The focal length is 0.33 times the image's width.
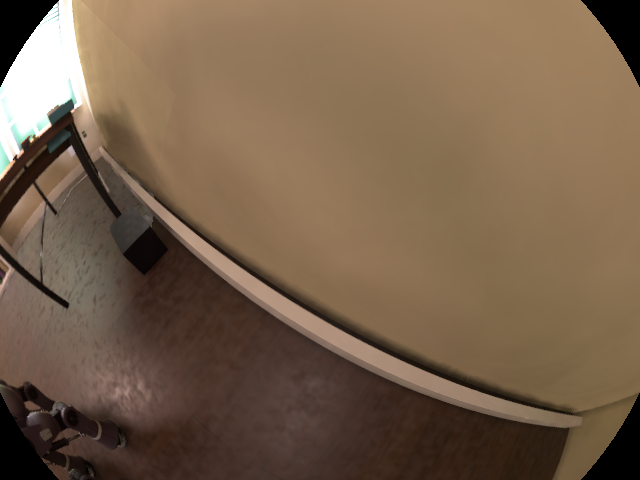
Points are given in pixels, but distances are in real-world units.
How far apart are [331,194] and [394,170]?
108mm

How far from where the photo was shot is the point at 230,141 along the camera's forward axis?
342mm

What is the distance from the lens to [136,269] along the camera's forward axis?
0.768 metres

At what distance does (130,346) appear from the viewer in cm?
55.3

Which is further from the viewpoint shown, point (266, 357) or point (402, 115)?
point (266, 357)

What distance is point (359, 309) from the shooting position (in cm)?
53.9

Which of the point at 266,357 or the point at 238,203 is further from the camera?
the point at 266,357

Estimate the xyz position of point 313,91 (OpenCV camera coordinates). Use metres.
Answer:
(-0.007, -0.171, 0.205)

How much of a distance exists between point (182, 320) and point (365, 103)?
875 millimetres

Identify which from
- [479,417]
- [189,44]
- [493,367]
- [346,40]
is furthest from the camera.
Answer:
[479,417]

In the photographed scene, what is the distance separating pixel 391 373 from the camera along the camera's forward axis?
0.506m

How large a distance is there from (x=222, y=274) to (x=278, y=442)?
0.623 meters

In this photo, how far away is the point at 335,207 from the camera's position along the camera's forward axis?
32.5cm

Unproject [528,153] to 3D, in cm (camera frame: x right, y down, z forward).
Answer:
(19.7, -8.2, 12.0)

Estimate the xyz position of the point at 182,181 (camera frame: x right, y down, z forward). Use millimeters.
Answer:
(-474, -202, 613)

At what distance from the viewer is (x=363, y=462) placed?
40.4cm

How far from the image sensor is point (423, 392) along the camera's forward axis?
1.727 feet

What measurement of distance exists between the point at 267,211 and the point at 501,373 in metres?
0.809

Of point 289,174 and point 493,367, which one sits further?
point 493,367

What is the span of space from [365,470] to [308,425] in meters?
0.263

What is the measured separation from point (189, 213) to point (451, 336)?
3.382 ft

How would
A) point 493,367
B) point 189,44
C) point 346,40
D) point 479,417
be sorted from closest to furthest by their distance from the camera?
point 346,40 < point 189,44 < point 493,367 < point 479,417

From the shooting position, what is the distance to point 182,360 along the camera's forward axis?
57.3 cm
